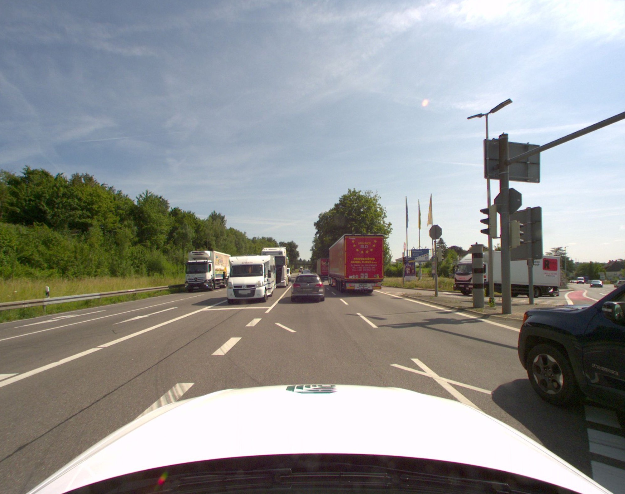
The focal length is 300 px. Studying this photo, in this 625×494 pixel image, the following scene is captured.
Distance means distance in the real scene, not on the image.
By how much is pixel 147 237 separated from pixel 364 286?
151 ft

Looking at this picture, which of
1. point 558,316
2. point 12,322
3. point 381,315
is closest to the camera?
point 558,316

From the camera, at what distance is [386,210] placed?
6828 centimetres

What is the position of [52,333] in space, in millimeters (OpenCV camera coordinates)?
(-7946, 2607, 8929)

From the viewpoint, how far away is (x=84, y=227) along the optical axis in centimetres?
4293

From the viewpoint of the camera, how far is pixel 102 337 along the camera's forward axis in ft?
25.5

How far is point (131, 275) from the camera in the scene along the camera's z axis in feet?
135

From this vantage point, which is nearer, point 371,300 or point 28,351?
point 28,351

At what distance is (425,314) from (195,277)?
76.3 ft

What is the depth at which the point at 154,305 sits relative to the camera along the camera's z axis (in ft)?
56.7

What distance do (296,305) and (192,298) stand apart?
10878 mm

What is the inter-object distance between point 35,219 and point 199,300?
32655 millimetres

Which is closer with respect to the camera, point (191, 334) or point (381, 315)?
point (191, 334)

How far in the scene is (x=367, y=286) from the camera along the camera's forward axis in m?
19.5

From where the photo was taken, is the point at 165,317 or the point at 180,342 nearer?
the point at 180,342

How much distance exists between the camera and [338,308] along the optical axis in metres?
12.7

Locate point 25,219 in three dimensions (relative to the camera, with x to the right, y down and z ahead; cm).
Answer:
(-3441, -316, 3595)

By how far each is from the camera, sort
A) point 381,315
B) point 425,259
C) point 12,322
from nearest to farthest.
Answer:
point 381,315, point 12,322, point 425,259

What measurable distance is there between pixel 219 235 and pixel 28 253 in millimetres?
50766

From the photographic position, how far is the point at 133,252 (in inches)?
1686

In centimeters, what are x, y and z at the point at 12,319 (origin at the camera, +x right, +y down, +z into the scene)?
(-1270, 304, 1237)

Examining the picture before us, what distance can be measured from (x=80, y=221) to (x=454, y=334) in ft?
156

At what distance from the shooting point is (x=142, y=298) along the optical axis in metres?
22.9
